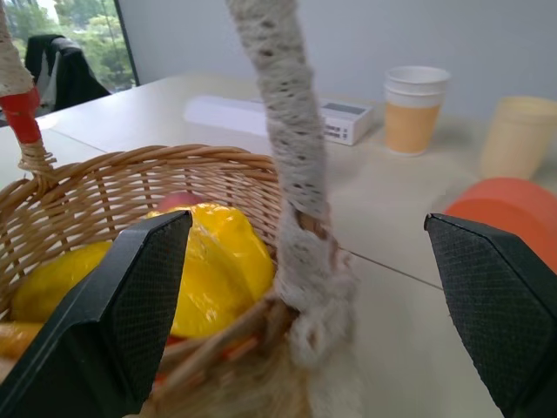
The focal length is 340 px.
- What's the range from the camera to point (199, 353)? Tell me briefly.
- Depth: 100 mm.
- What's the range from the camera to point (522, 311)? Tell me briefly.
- Depth: 63 mm.
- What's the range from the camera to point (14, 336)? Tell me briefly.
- Depth: 149 mm.
